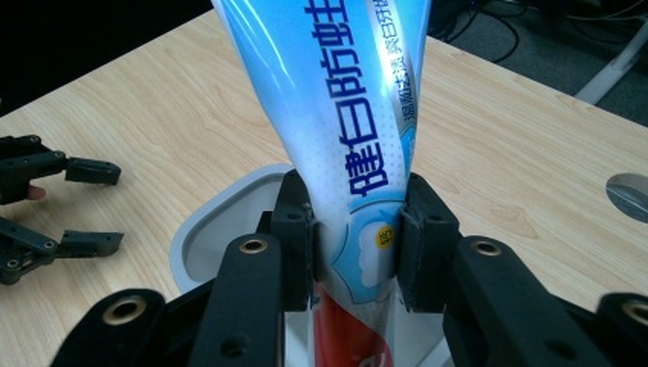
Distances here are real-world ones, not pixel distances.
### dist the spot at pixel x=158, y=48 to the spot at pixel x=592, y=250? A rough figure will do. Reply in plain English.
Somewhere around 51 cm.

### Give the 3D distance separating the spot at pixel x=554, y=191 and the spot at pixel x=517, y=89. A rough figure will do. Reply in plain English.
Best guess: 13 cm.

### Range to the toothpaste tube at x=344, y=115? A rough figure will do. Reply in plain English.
Looks like 8 cm.

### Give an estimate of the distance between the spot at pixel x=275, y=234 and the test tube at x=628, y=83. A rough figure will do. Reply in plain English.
The camera can't see the test tube from here.

